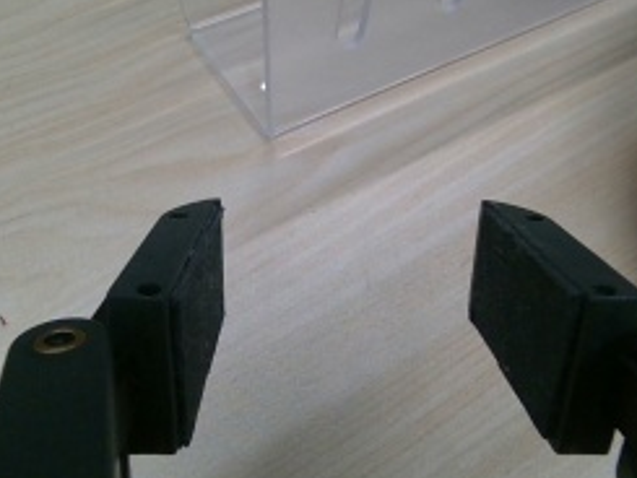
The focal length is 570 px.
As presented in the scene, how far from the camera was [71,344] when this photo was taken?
2.80 inches

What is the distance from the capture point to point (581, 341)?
78 millimetres

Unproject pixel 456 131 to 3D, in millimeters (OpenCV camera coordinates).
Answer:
(47, -37, 193)

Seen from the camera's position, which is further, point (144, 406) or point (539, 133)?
point (539, 133)

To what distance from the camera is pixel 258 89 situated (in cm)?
19.7

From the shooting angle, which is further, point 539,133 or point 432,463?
point 539,133

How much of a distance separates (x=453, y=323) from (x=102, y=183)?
0.370 ft

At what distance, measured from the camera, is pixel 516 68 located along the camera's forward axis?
0.212 m

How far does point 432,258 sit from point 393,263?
12 millimetres

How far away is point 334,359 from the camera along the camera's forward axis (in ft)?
0.482

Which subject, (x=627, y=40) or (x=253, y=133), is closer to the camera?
(x=253, y=133)

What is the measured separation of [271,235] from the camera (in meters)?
0.167

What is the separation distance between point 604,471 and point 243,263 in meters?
0.106

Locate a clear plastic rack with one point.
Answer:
[386, 14]

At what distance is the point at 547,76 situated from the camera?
211mm

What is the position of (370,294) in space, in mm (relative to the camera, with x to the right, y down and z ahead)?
(14, 16, 158)

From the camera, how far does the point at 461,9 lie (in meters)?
0.189

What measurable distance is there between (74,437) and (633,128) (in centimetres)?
20.5
